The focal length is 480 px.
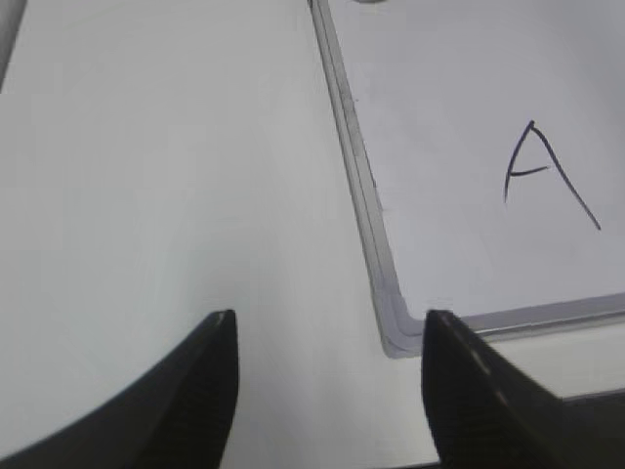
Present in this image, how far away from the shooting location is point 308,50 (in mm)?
507

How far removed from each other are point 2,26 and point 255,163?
1.224ft

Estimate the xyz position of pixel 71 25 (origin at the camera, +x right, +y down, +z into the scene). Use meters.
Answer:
(-0.278, -0.222, 0.559)

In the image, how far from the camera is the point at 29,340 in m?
0.36

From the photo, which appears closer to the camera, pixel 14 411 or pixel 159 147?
pixel 14 411

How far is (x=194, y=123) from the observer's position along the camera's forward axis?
0.46m

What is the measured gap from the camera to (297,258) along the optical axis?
1.234ft

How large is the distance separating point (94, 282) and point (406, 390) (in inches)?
9.78

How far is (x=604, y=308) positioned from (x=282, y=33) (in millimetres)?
399

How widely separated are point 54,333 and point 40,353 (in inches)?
0.61

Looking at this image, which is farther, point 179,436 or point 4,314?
point 4,314

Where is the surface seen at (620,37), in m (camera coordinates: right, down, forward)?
(0.300, -0.176, 0.471)

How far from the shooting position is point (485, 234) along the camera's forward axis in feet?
1.21

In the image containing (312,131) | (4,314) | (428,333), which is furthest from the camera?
(312,131)

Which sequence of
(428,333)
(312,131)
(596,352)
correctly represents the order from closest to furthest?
(428,333) < (596,352) < (312,131)

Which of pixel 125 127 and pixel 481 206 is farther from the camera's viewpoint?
pixel 125 127

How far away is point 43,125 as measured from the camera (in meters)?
0.47

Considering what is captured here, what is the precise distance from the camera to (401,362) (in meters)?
0.33

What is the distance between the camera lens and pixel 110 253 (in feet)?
1.28

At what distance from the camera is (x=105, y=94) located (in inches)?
19.41

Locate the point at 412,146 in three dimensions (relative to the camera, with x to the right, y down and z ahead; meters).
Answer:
(0.087, -0.063, 0.420)

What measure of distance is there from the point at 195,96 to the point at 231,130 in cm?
6.3

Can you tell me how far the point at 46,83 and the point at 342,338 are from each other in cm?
41.2
